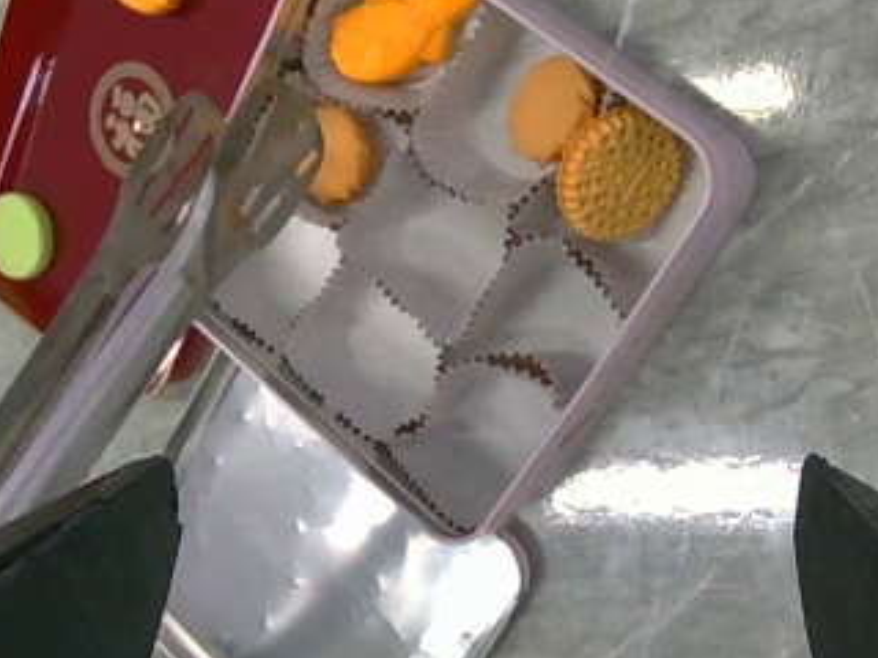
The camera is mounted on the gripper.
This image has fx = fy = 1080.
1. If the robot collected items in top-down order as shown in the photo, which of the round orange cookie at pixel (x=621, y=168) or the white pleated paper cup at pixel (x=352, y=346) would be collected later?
the white pleated paper cup
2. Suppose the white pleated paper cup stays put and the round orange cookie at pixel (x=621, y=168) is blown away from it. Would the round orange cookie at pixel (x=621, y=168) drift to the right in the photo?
yes
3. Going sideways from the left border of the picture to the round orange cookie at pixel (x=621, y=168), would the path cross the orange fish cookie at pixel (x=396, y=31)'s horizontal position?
yes
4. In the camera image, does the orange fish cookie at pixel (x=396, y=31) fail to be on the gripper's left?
no
